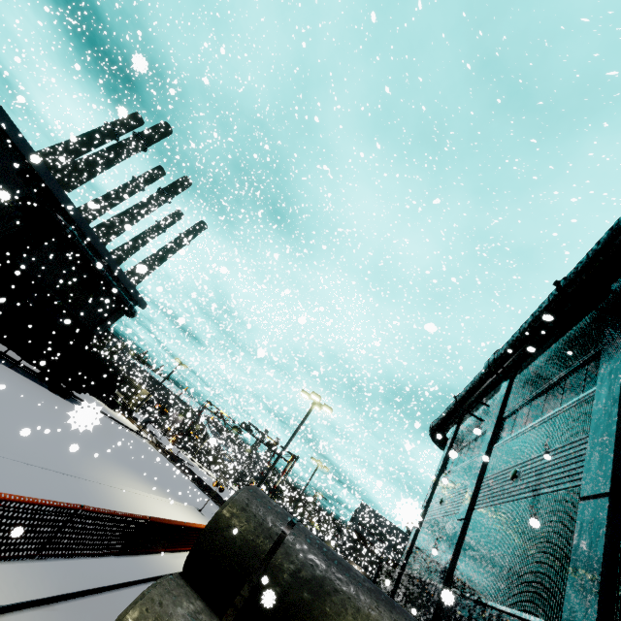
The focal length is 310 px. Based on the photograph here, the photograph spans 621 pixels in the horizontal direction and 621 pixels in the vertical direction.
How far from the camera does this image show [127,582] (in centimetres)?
819

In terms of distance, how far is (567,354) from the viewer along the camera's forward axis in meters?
11.6

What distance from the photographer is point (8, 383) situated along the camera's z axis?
17.2 m

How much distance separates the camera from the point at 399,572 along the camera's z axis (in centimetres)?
1772

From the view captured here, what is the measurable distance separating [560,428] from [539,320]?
146 inches

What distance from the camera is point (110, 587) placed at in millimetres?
7551

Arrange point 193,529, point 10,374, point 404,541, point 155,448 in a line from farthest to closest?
1. point 404,541
2. point 155,448
3. point 10,374
4. point 193,529

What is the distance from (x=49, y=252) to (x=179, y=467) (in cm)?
2789

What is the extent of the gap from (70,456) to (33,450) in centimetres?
279

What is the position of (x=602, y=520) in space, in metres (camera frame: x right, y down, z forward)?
(5.66, 4.08, 6.02)

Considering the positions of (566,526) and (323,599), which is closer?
(323,599)

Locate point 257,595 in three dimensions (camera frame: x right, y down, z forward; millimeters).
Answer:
(-880, 4736, 5164)

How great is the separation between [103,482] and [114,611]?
25.2 ft

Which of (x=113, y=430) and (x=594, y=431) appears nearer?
(x=594, y=431)

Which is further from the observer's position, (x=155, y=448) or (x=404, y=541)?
(x=404, y=541)

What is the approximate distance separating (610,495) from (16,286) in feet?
117

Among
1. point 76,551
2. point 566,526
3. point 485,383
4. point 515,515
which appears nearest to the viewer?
point 566,526

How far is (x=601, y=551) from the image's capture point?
5.70m

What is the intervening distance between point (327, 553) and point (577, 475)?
6573 millimetres

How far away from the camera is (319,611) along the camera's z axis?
503cm

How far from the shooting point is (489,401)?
18422mm

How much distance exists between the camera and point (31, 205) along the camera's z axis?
77.0 feet

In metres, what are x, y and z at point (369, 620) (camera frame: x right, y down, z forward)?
(0.96, 5.05, 5.06)
